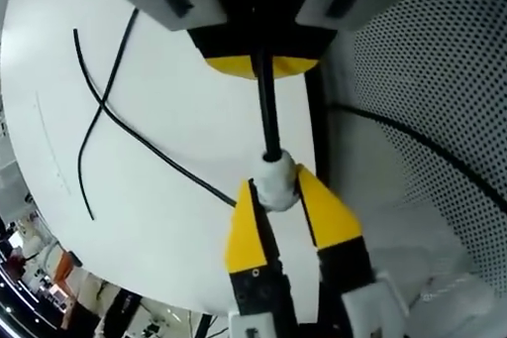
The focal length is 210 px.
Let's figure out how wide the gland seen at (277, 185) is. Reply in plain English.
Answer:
The estimated width of the gland seen at (277, 185) is 2.0 cm.
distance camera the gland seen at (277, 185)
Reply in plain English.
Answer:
From the look of it, the gland seen at (277, 185) is 10.0 cm from the camera.
